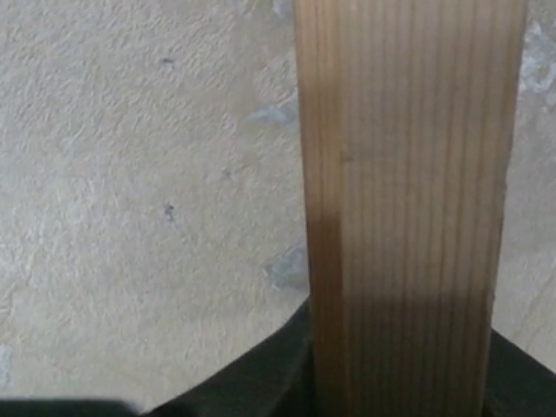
Question: Give me the range from the camera to the bench located at (11, 120).
(A) 3 inches
(B) 5 inches
(C) 2 inches
Answer: B

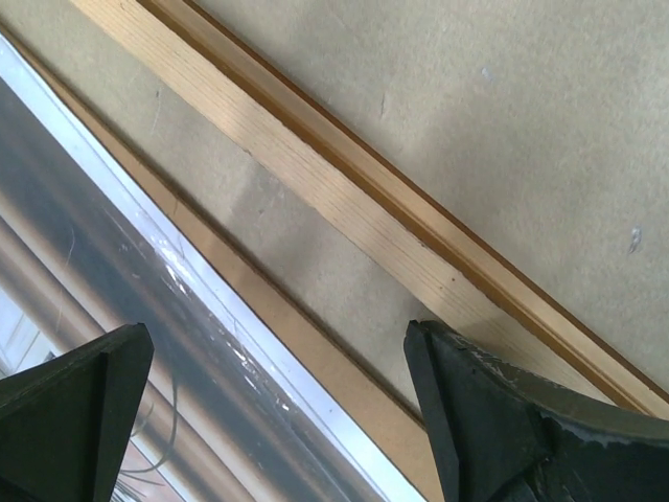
Question: Give me the range from the camera to the spot at (571, 161).
(A) 8 inches
(B) 3 inches
(C) 5 inches
Answer: C

